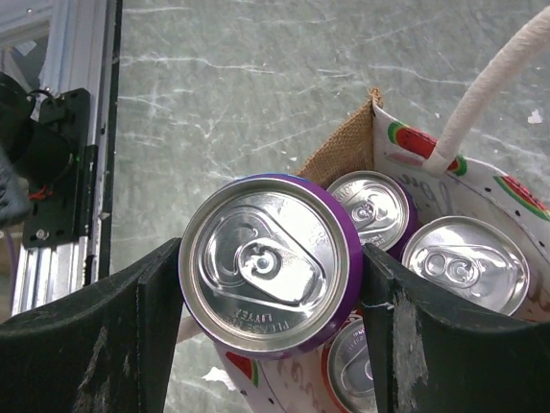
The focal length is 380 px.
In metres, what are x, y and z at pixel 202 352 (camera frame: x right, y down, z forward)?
(-0.066, 0.133, 0.347)

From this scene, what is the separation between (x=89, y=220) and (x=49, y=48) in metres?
0.282

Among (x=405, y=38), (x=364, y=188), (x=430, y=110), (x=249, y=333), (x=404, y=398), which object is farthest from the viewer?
(x=405, y=38)

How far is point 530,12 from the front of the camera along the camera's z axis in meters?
0.355

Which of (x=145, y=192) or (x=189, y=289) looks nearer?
(x=189, y=289)

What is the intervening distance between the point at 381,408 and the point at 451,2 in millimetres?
415

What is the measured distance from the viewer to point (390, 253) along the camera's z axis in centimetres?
21.9

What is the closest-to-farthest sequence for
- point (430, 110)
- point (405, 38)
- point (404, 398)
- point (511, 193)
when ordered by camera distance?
point (404, 398), point (511, 193), point (430, 110), point (405, 38)

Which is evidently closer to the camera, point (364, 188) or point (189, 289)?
point (189, 289)

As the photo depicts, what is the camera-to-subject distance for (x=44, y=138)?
1.344 feet

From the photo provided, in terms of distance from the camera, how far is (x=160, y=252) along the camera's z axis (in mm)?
127

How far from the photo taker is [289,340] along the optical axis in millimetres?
112

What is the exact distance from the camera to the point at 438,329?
0.232ft

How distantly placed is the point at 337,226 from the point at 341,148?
10.7 centimetres

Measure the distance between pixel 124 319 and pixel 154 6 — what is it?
0.533 meters

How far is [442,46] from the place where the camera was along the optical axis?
0.370 metres

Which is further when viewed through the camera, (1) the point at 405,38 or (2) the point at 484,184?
(1) the point at 405,38

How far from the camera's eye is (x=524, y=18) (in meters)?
0.354

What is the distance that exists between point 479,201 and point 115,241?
354mm

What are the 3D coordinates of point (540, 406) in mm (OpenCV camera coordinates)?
(35, 26, 48)

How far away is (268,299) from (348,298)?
0.080 ft

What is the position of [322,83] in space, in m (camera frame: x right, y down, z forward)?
(0.050, -0.131, 0.397)

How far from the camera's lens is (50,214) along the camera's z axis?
1.425ft
